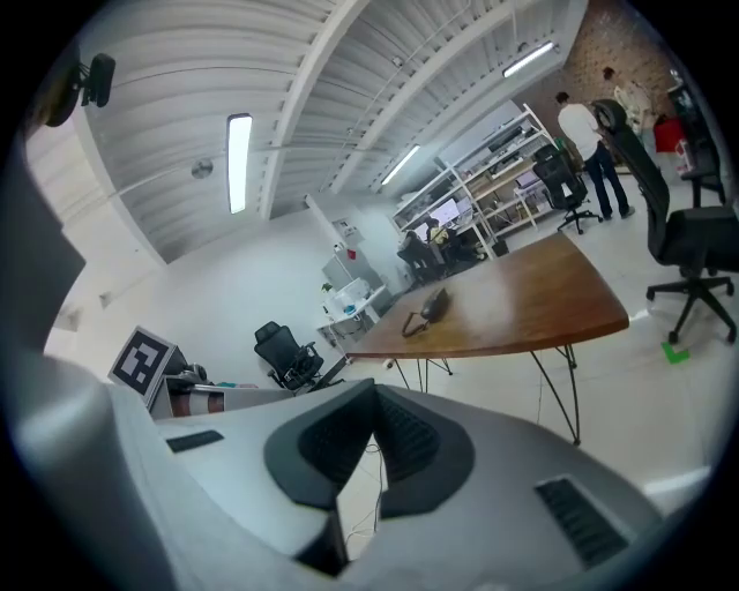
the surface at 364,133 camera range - 6.8 ft
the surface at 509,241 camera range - 8.0 ft
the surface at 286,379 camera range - 5.4 ft
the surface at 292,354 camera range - 6.4 ft
